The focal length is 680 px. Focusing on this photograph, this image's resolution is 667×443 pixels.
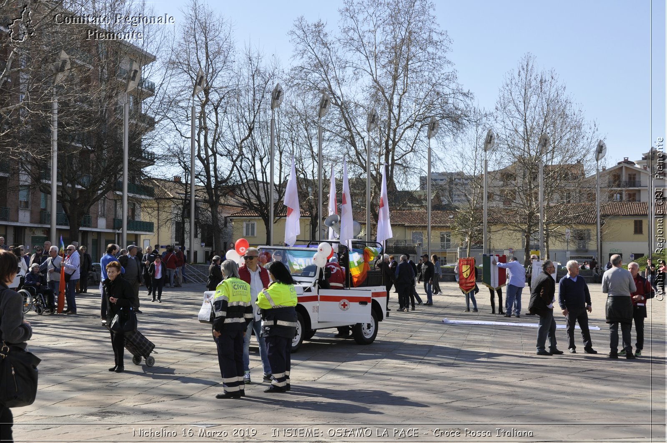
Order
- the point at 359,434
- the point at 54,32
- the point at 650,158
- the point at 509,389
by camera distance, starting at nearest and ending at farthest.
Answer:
the point at 359,434 < the point at 509,389 < the point at 54,32 < the point at 650,158

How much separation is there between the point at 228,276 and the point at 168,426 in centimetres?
232

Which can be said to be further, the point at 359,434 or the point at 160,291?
the point at 160,291

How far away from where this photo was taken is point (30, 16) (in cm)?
1812

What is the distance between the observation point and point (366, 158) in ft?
136

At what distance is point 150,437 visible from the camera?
6.21 meters

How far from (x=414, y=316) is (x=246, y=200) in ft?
96.3

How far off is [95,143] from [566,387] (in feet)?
98.4

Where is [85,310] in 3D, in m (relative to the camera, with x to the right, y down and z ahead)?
(-7.05, 2.54, 19.36)

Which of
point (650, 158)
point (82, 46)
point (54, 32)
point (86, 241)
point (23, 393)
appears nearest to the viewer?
point (23, 393)

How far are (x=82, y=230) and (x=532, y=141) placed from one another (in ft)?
121

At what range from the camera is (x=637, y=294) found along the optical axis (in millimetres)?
12734

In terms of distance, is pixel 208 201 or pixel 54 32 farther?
pixel 208 201

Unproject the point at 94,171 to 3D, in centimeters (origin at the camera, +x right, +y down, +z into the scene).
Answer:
(-1248, -261, 3550)

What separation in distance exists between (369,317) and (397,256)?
40888 millimetres

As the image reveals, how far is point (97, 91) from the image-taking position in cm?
2578

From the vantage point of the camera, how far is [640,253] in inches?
3135

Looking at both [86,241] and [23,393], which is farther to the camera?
[86,241]

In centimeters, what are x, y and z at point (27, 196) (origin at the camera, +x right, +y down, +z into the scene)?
(-2287, -187, 5081)

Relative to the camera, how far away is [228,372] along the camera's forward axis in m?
8.10

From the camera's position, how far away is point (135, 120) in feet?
116

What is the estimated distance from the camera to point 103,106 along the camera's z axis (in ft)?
98.2

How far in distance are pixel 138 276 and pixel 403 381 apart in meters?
8.72
